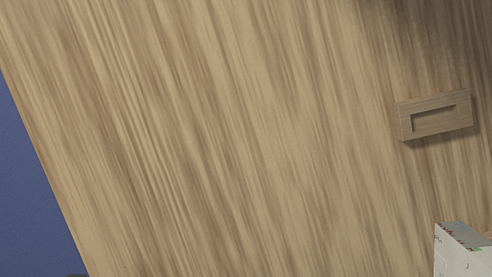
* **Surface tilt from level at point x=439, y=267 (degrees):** 90 degrees
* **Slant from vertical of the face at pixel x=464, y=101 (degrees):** 90 degrees
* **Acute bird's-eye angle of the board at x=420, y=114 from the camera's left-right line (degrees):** 13 degrees
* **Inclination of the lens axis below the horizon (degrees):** 78 degrees
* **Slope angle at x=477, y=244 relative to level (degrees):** 90 degrees
